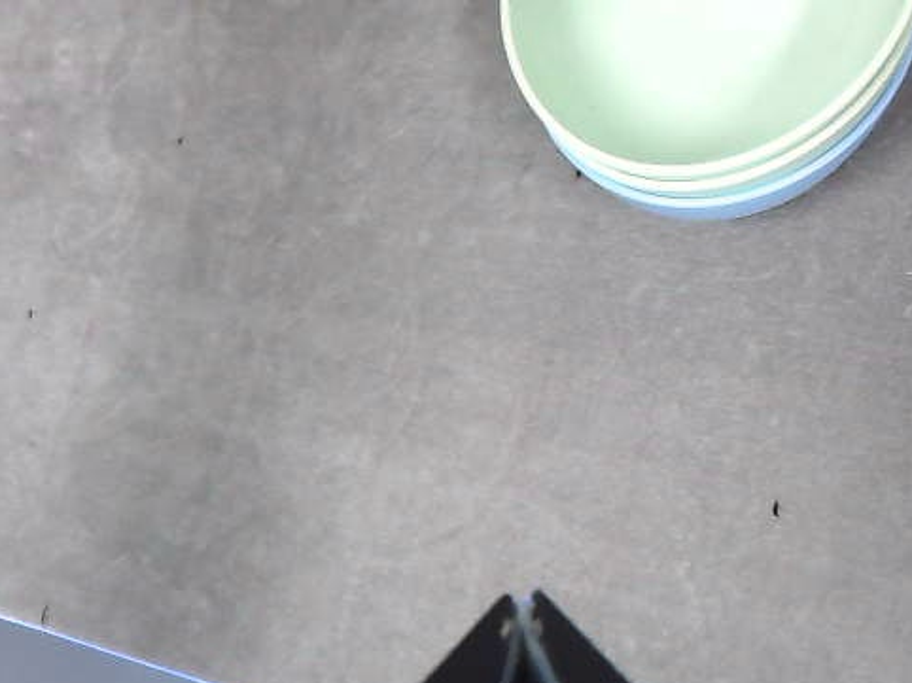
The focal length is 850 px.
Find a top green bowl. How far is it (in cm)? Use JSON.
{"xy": [666, 89], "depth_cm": 35.4}
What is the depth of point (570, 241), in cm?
36.8
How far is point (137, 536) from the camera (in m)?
0.41
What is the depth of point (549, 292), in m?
0.37
